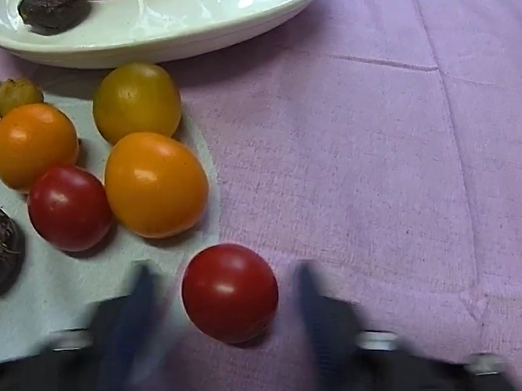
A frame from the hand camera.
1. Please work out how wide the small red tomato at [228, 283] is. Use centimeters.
Close to 2.9 centimeters.
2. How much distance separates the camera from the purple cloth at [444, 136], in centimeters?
About 16.2 centimeters.
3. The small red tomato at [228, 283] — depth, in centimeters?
The camera is 10.1 centimeters from the small red tomato at [228, 283].
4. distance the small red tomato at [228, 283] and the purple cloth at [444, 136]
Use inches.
Roughly 5.2 inches in a straight line.
